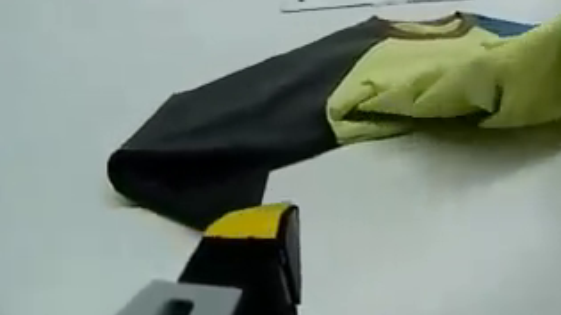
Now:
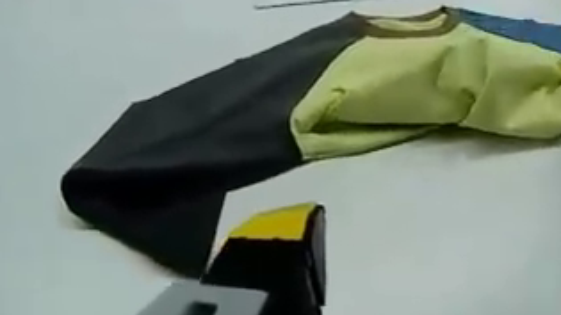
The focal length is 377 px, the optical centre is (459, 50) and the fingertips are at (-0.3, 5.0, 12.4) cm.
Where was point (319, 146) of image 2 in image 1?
[352, 132]
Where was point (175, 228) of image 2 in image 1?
[221, 204]
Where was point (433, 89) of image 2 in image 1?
[453, 85]
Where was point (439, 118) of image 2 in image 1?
[461, 111]
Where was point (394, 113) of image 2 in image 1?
[419, 105]
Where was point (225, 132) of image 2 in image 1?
[264, 119]
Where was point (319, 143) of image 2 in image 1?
[352, 129]
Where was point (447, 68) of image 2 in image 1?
[465, 66]
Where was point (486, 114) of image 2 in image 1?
[506, 109]
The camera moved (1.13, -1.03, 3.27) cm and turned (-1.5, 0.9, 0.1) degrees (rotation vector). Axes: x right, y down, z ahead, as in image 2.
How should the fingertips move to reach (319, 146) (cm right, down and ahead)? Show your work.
Match in image 1: (352, 132)
Lens distortion: too large to triangulate
Estimated depth: about 23.7 cm
Right of the camera: about -9.5 cm
Down from the camera: about 6.5 cm
From the fingertips = (right, down, depth) - fingertips = (-9.5, 6.5, 23.7) - (-0.3, 5.0, 12.4) = (-9.2, 1.5, 11.3) cm
Between the fingers? no
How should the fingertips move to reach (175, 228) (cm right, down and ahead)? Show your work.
Match in image 1: (221, 204)
Lens distortion: too large to triangulate
Estimated depth: about 15.1 cm
Right of the camera: about -16.3 cm
Down from the camera: about 10.2 cm
From the fingertips = (right, down, depth) - fingertips = (-16.3, 10.2, 15.1) - (-0.3, 5.0, 12.4) = (-16.0, 5.2, 2.7) cm
Between the fingers? no
